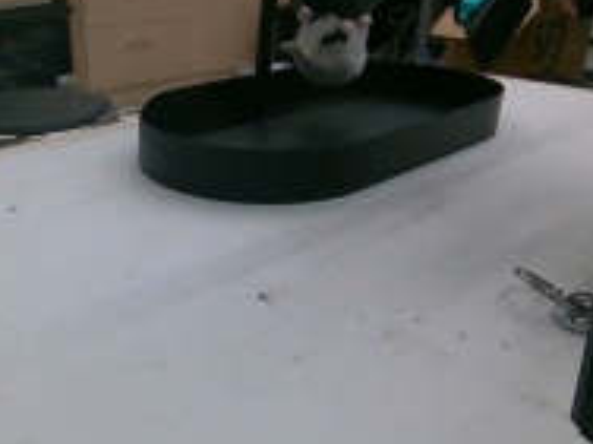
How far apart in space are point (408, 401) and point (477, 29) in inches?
6.73

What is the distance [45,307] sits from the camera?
25.5 cm

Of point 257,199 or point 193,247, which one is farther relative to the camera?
point 257,199

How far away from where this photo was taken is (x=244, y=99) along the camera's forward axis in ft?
1.682

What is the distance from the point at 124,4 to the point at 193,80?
51.6 centimetres

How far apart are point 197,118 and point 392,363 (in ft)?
0.947

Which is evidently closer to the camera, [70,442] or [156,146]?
[70,442]

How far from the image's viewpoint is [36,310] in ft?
0.828

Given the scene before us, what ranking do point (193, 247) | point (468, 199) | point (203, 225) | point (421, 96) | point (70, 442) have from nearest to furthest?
point (70, 442)
point (193, 247)
point (203, 225)
point (468, 199)
point (421, 96)

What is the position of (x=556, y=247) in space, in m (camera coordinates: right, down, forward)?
(0.117, 0.012, 0.340)

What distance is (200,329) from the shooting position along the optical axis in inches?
9.83

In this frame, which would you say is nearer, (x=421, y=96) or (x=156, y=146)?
(x=156, y=146)

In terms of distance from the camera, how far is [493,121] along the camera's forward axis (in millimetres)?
501

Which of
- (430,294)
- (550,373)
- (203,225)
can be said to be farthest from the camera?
(203,225)

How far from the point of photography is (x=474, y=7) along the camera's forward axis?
31.6cm

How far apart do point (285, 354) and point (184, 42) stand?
2975 millimetres

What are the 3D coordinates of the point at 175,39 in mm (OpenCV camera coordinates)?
(-543, -801, 2997)

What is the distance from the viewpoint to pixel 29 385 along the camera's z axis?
0.686 feet

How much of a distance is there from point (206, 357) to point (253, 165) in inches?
5.75

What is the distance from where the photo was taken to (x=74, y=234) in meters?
0.317

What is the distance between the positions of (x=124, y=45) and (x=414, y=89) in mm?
2447

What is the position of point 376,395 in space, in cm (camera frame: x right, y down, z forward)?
(2.4, 5.5, 22.2)

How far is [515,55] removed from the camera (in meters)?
2.304
